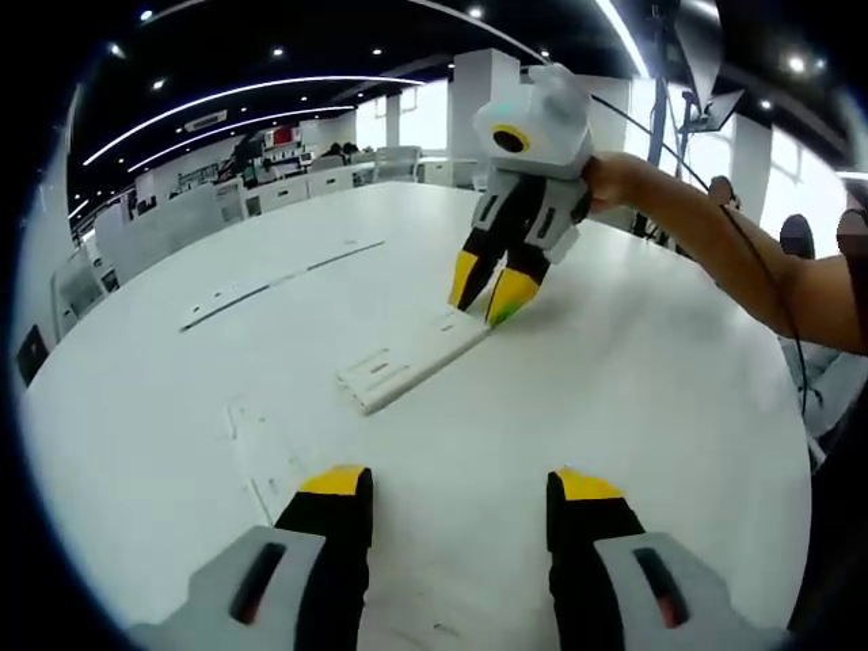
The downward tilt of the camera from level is 36°.
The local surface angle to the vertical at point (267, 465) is 90°.
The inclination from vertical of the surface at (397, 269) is 90°.
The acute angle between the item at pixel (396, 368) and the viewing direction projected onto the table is 48°.
